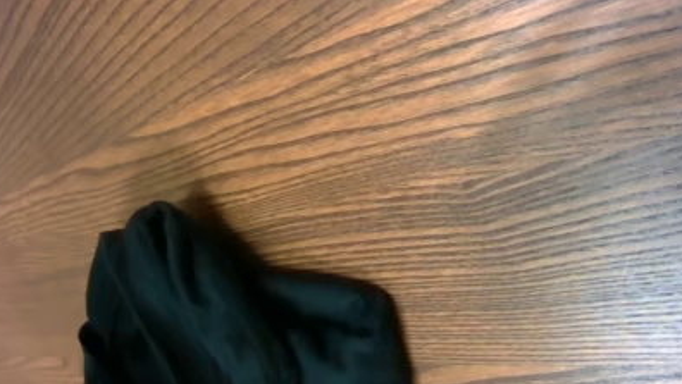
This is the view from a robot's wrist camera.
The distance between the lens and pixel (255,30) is 24.9 centimeters.
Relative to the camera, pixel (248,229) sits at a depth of 31.0 centimeters.
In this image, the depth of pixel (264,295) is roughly 30.5 centimeters.
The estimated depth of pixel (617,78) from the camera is 17.7 centimeters.
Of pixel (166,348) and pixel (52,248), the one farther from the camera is pixel (52,248).
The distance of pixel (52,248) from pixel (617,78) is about 43.9 centimeters.
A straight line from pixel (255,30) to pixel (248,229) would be 11.1 centimeters long.
